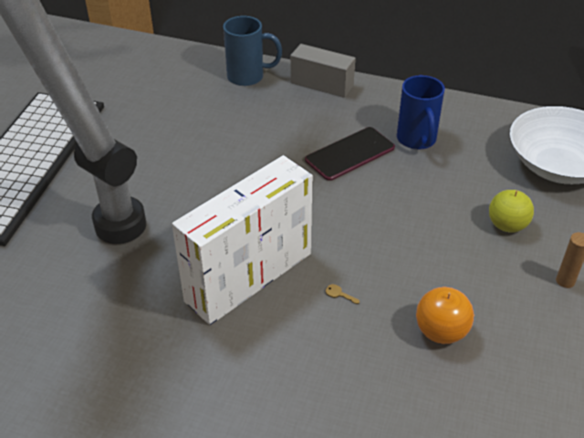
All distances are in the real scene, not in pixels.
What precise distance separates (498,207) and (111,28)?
2.942 feet

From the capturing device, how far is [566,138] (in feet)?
4.285

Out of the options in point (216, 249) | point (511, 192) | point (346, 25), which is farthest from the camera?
point (346, 25)

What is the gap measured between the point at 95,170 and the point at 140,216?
11.9 centimetres

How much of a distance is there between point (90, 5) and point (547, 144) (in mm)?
1781

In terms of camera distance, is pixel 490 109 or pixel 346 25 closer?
pixel 490 109

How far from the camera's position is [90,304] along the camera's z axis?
3.500 ft

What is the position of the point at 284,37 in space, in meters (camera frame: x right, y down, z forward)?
(-0.030, -0.692, 2.946)

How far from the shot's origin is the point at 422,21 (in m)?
3.030

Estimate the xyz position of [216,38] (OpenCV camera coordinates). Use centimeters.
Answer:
(-28.7, -68.8, 294.3)

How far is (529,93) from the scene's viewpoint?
268.1cm

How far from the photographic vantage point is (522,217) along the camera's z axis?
1.125 metres

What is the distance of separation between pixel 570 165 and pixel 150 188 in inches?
27.10

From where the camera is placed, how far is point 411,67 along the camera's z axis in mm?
2797

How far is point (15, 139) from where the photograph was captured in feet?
4.272

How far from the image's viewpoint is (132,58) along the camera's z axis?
4.947ft

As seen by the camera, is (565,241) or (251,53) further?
(251,53)
